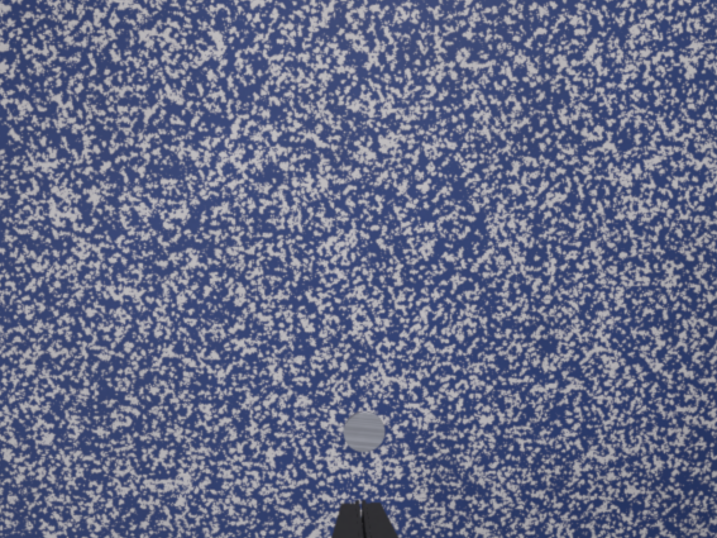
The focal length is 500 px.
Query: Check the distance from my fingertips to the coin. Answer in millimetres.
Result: I'd put it at 72 mm.
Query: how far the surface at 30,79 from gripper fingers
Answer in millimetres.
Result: Around 223 mm to the surface at 30,79.
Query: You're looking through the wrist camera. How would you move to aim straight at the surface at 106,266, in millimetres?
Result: 111 mm left and 77 mm up, then it's aligned.
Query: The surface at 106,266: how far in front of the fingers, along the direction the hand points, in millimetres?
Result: Roughly 71 mm.
